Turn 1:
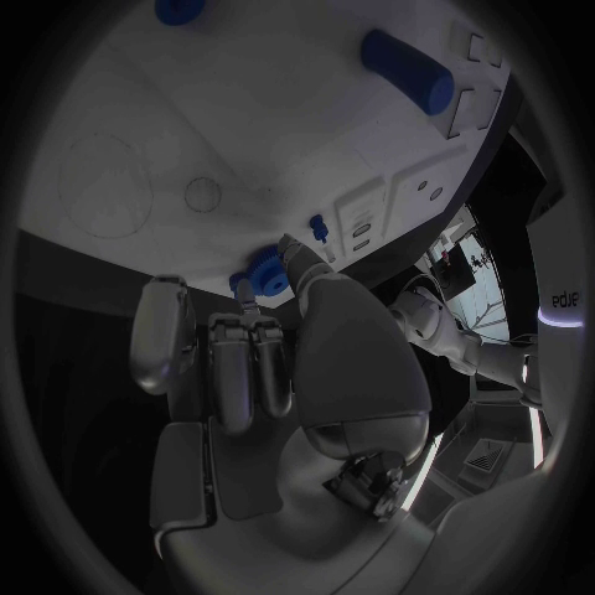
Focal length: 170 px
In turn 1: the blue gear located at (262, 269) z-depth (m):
0.16
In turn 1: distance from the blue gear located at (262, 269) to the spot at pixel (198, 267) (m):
0.06
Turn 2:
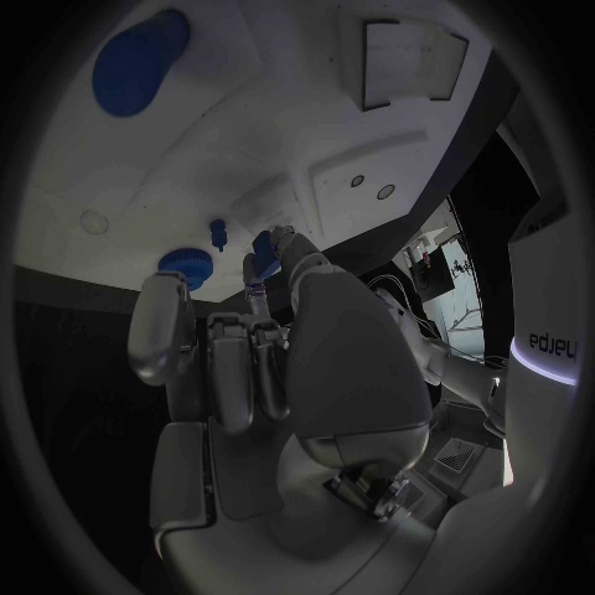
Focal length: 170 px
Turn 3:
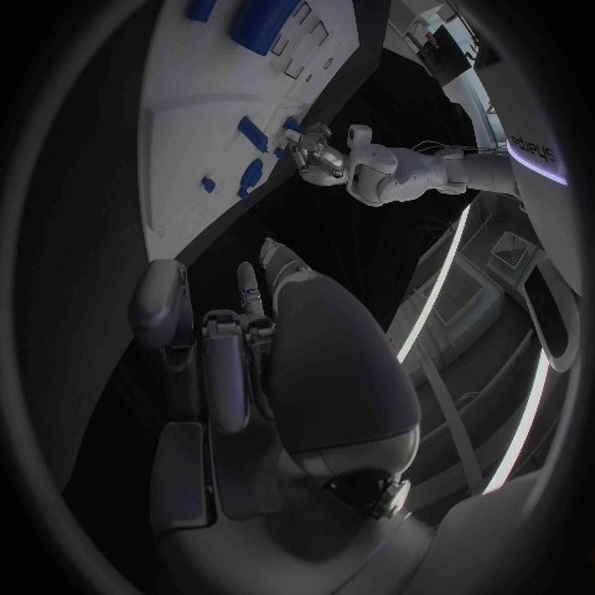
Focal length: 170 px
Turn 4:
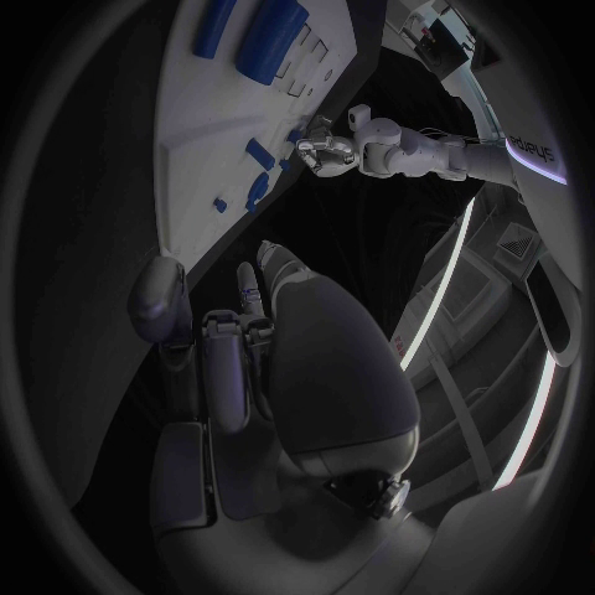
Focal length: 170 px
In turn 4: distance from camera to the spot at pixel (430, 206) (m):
0.91
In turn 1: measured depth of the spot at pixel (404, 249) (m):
0.35
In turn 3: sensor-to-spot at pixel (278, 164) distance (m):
0.45
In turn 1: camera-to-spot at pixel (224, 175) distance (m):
0.08
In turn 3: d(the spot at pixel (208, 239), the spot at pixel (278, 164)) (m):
0.28
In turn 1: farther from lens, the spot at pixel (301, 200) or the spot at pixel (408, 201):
spot at pixel (408, 201)
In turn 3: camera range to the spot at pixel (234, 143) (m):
0.17
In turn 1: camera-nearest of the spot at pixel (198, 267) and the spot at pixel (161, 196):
spot at pixel (161, 196)
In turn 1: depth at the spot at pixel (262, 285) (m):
0.18
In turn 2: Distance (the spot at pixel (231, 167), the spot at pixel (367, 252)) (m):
0.36
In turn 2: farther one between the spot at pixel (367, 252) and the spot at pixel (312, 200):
spot at pixel (367, 252)
